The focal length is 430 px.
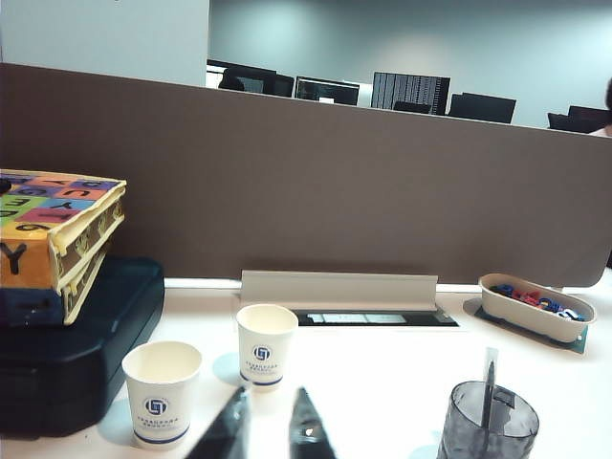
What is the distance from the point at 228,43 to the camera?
16.188 feet

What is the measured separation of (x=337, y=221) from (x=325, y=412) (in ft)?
1.176

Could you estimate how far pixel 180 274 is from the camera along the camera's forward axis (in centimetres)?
75.7

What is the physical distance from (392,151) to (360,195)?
95 mm

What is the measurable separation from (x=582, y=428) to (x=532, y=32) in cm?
511.9

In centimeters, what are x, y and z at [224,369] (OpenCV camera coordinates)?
(-11.6, 17.9, 56.2)

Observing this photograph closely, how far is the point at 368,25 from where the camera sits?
4.847m

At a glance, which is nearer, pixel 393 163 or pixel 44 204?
pixel 44 204

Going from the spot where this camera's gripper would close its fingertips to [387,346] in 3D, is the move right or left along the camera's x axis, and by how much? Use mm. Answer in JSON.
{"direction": "right", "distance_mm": 122}

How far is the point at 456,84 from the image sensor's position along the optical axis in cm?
487.5

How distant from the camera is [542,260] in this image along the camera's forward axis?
0.901m

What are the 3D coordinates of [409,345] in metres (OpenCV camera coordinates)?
(0.148, 0.179, 0.675)

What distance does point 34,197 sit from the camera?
51.8cm

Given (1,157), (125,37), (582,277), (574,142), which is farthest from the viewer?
(125,37)

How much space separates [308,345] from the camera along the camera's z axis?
639mm

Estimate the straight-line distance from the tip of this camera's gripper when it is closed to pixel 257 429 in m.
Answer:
0.416

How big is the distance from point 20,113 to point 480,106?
426.8 centimetres

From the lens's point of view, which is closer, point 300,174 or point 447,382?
point 447,382

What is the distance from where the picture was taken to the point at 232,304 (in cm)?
73.7

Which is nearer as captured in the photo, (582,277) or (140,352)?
(140,352)

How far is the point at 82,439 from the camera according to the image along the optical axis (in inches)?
16.89

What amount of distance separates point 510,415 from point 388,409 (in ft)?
0.485

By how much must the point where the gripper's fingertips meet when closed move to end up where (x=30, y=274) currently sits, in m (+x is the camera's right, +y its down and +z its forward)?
(-0.256, 0.003, 0.312)

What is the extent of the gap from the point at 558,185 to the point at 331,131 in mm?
469

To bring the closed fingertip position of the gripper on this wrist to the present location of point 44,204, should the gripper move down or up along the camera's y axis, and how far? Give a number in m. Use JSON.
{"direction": "up", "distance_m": 0.068}

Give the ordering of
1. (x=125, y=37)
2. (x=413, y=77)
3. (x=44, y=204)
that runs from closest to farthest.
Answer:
(x=44, y=204) → (x=125, y=37) → (x=413, y=77)

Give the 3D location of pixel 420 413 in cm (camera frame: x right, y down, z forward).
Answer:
(12.7, 22.0, 52.3)
